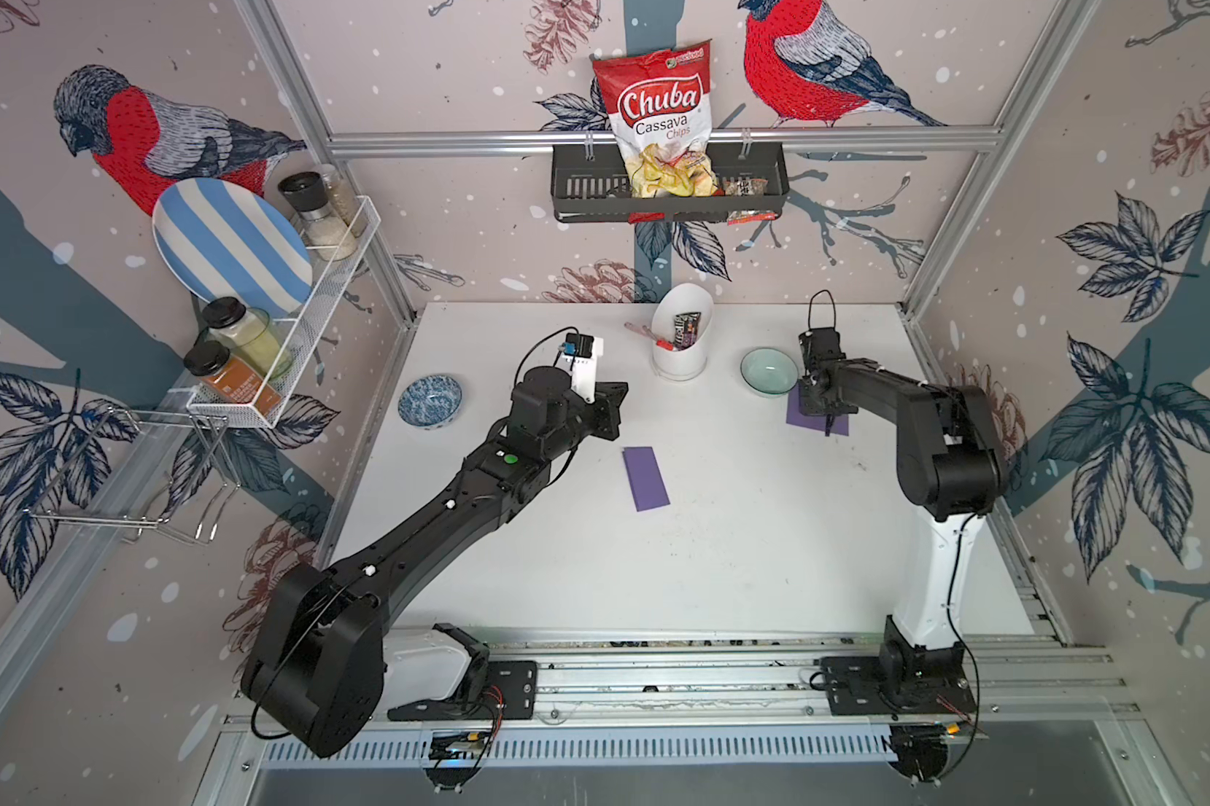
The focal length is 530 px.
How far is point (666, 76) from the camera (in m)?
0.800
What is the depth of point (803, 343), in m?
0.912
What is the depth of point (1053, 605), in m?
0.866
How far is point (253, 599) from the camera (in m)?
0.793
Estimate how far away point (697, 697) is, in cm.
74.6
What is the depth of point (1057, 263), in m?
0.831
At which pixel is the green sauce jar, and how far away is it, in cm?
(249, 334), 65.8 cm
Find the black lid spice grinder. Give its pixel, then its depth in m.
(305, 193), 0.796 m
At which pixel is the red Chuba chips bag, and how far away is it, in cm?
(659, 103), 81.5 cm
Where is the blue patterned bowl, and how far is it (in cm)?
(432, 401), 106.6 cm
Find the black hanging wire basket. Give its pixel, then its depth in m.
(589, 181), 0.961 m
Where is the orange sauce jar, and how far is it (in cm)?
(234, 380), 62.5 cm
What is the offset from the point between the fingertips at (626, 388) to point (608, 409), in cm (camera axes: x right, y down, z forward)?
-2.3, 2.1, -10.7
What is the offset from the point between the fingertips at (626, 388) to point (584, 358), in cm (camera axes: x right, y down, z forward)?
-5.5, -4.7, -10.4
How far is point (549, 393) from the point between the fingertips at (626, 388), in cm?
21.9
